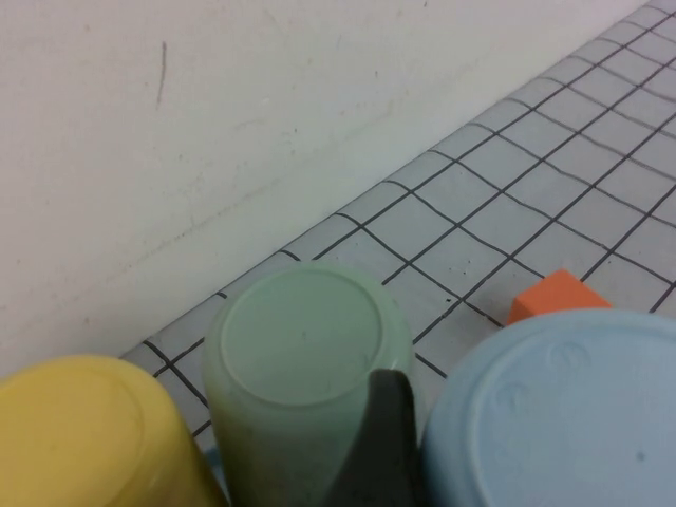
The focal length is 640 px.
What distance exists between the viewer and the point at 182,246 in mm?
376

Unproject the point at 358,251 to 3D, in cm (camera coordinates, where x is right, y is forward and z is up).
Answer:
(1.2, 45.2, 0.6)

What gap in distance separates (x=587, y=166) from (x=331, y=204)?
225 millimetres

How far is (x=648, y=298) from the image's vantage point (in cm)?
42.4

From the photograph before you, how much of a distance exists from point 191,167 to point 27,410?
0.639 ft

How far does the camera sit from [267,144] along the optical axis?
0.382 metres

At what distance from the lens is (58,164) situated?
294mm

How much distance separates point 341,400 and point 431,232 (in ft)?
0.976

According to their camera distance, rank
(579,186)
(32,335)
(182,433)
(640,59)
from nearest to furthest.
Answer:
(182,433)
(32,335)
(579,186)
(640,59)

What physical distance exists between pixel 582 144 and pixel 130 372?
478 millimetres

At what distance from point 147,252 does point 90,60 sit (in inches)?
4.54

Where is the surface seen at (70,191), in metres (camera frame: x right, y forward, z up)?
(-0.128, 0.306, 0.032)

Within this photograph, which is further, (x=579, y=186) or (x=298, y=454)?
(x=579, y=186)

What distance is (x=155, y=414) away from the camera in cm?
17.7

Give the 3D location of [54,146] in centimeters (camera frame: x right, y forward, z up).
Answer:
(-12.7, 28.7, 5.1)

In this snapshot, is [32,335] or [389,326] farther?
[32,335]

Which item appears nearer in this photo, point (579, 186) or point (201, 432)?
point (201, 432)

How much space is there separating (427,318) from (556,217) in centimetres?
15.0

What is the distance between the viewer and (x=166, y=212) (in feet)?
1.160

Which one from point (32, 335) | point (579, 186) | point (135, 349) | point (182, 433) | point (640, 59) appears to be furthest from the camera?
point (640, 59)

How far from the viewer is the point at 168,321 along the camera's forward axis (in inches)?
16.15

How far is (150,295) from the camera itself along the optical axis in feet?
1.254

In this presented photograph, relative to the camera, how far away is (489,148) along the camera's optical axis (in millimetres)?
550
